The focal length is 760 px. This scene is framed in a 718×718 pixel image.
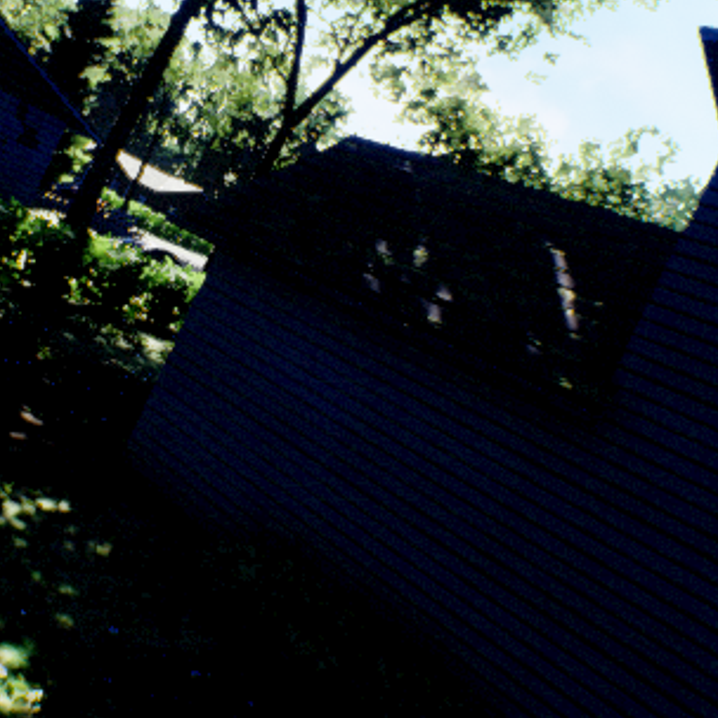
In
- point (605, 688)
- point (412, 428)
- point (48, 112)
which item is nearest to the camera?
point (605, 688)

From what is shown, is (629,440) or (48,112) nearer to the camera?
(629,440)

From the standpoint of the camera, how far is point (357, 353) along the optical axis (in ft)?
29.1

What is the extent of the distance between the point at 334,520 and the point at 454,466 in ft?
4.92

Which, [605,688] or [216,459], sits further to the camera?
[216,459]

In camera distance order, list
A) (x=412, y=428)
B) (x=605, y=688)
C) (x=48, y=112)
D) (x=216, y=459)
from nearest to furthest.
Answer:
(x=605, y=688) → (x=412, y=428) → (x=216, y=459) → (x=48, y=112)

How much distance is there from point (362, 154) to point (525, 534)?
20.9 feet

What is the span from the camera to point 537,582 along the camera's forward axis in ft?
25.6

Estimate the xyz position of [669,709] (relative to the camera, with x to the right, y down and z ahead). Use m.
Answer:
(2.40, 2.77, 7.26)

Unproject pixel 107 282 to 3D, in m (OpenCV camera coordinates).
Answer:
(-6.98, -2.10, 19.88)

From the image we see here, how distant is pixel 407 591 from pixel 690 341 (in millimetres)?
3617

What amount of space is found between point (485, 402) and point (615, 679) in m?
2.53

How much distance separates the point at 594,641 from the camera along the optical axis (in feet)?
24.8

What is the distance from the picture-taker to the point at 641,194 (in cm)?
6772

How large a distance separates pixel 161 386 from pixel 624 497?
562 centimetres

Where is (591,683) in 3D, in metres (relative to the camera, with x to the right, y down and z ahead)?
(1.88, 2.72, 7.52)

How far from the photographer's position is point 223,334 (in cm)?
976

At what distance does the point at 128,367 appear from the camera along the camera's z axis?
1553 cm

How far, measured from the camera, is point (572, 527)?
7.72m

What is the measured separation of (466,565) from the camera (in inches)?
318

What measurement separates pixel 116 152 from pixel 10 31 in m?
5.97

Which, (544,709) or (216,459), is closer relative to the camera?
(544,709)

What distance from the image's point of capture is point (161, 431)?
998cm
